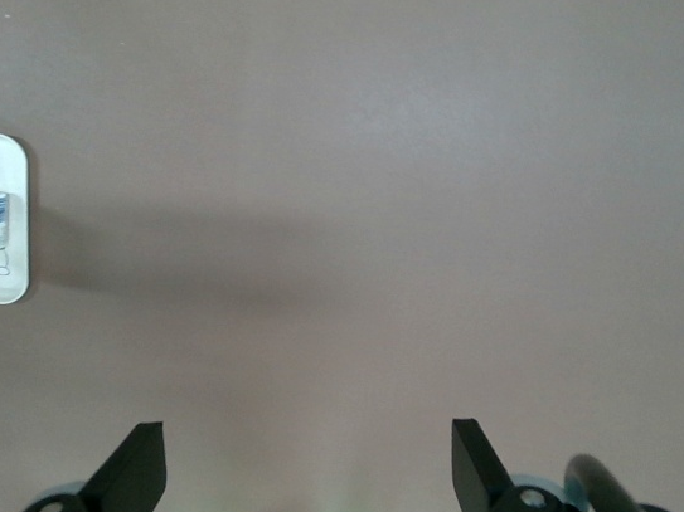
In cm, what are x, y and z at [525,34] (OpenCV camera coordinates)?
(22.2, -26.8, 58.4)

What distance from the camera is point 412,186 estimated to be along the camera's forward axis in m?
0.620

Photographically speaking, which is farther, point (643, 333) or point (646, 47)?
point (643, 333)

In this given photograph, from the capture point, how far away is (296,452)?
69.4 centimetres

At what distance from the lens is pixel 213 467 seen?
69.8cm

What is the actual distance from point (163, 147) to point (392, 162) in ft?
0.946

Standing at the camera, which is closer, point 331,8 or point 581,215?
point 331,8

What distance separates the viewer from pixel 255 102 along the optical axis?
23.53 inches

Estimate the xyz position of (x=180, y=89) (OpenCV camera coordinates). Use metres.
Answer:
(-0.198, -0.204, 0.594)

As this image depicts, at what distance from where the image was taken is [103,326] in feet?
2.145

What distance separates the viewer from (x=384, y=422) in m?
0.685

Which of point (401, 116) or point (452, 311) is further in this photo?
point (452, 311)

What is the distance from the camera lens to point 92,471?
2.292 ft

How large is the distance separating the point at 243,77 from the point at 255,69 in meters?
0.017

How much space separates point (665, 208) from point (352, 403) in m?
0.489

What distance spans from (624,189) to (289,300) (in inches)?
17.99

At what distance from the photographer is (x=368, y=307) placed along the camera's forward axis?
651 mm

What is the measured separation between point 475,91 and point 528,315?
0.301m

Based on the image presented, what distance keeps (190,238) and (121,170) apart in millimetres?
121

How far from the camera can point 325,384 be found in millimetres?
673

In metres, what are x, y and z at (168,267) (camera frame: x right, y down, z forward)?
(-0.228, 0.015, 0.638)
